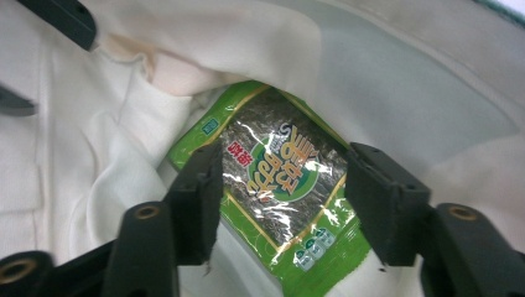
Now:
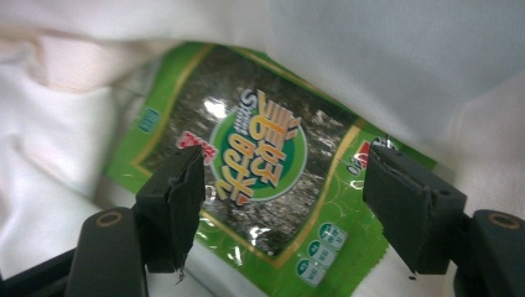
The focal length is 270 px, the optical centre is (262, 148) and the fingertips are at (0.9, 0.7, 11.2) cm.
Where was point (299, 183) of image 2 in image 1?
[307, 196]
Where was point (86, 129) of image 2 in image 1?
[170, 120]
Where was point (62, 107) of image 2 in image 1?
[159, 101]
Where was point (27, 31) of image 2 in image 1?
[148, 47]
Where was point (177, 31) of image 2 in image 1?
[253, 73]
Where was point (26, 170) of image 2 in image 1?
[122, 137]
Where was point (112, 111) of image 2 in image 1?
[187, 113]
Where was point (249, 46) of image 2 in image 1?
[295, 94]
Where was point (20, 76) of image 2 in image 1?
[135, 74]
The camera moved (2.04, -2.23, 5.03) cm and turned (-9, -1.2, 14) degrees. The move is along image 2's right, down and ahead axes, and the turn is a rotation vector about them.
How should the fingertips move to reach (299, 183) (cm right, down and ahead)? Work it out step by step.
Match in image 1: (307, 196)
Lens distortion: small
With the camera's turn undone = (307, 196) rotated by (9, 1.2, -14) degrees = (317, 141)
Disparity in y = 141 − 183 = -42 px
Pixels from centre = 141 − 148 = -7 px
Depth = (focal length × move down − pixels from centre × move ahead) / disparity = (270 × (-2.23) − (-7) × 5.03) / (-42) = (-602.1 − (-35.21)) / (-42) = -566.89 / (-42) = 13.5 cm
Right of the camera = (x − centre x) × depth / focal length = (299 − 262) × 13.5 / 270 = 1.9 cm
Down from the camera = (y − centre y) × depth / focal length = (183 − 148) × 13.5 / 270 = 1.8 cm
Offset = (right, down, depth) − fingertips = (1.9, 1.8, 13.5) − (0.9, 0.7, 11.2) = (1.0, 1.1, 2.3) cm
Between the fingers? no
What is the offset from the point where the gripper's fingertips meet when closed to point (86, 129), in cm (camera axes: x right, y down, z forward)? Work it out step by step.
Match in image 1: (170, 120)
Lens distortion: small
With the camera's turn undone = (170, 120) rotated by (9, 1.2, -14) degrees = (165, 100)
Disparity in x = 165 − 86 = 79 px
Pixels from centre = 165 − 262 = -97 px
Depth = (focal length × move right − pixels from centre × move ahead) / disparity = (270 × 2.04 − (-97) × 5.03) / 79 = (550.8 − (-487.91)) / 79 = 1038.71 / 79 = 13.1 cm
Right of the camera = (x − centre x) × depth / focal length = (86 − 262) × 13.1 / 270 = -8.5 cm
Down from the camera = (y − centre y) × depth / focal length = (129 − 148) × 13.1 / 270 = -0.9 cm
Offset = (right, down, depth) − fingertips = (-8.5, -0.9, 13.1) − (0.9, 0.7, 11.2) = (-9.4, -1.6, 1.9) cm
Between the fingers? no
